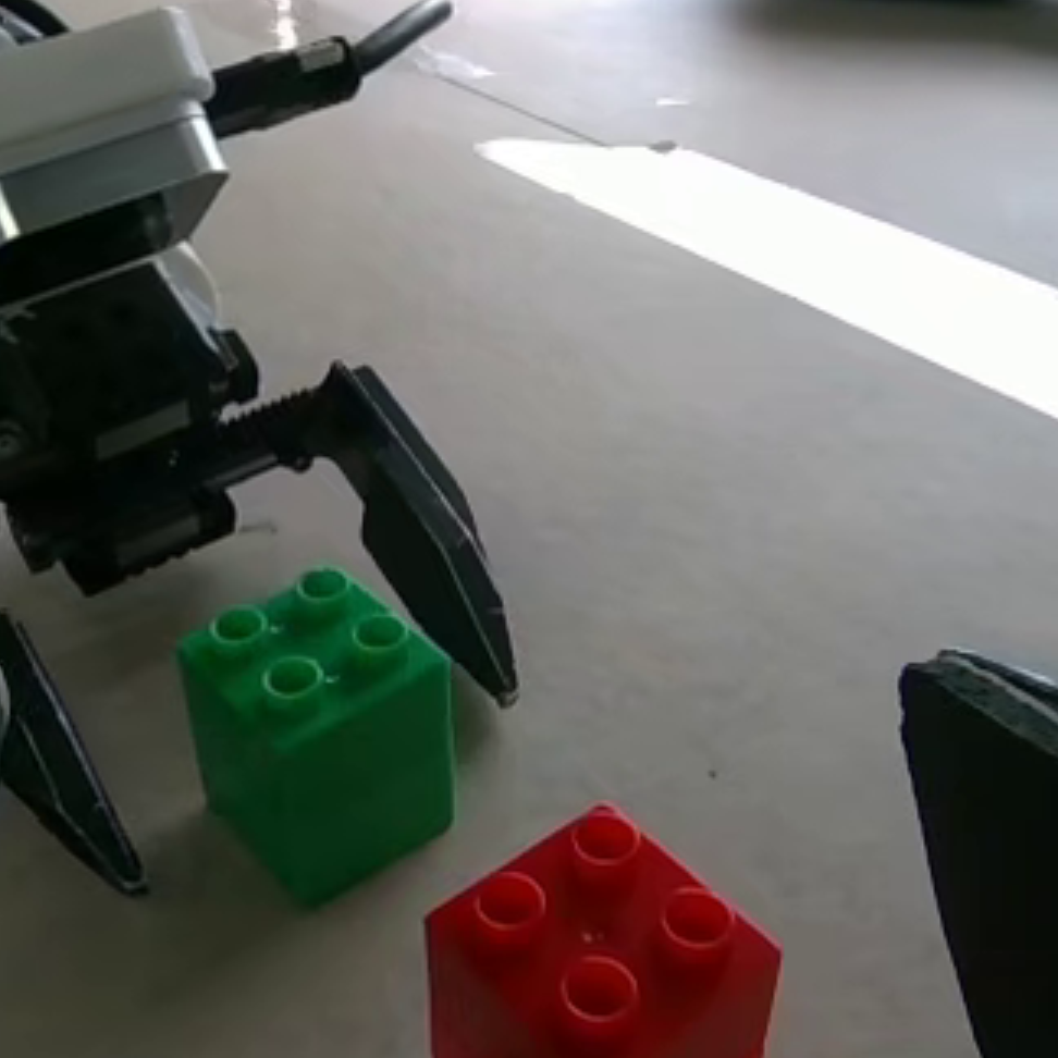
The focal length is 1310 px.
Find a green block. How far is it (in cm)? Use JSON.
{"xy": [318, 703], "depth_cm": 19.0}
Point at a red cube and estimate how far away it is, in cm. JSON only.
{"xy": [602, 991], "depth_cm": 14.7}
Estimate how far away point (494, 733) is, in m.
0.231
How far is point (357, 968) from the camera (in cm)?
19.4
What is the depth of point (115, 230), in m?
0.218
